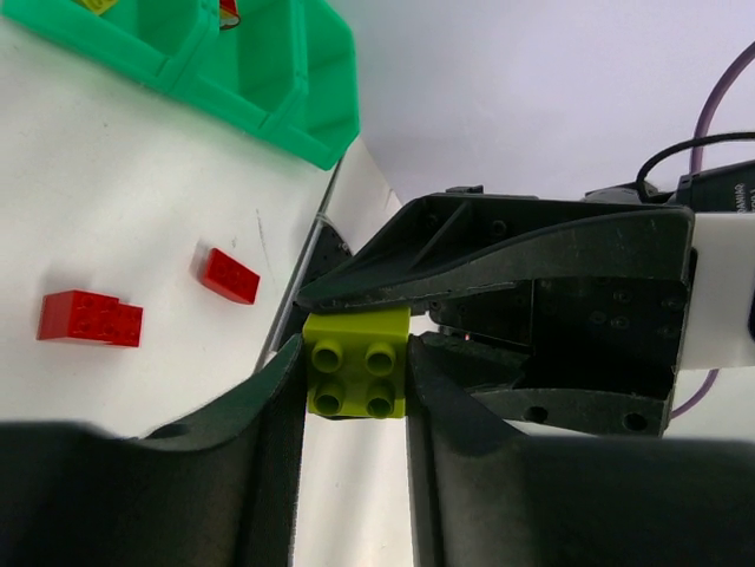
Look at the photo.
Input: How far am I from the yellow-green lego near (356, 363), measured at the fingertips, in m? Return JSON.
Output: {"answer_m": 0.01}
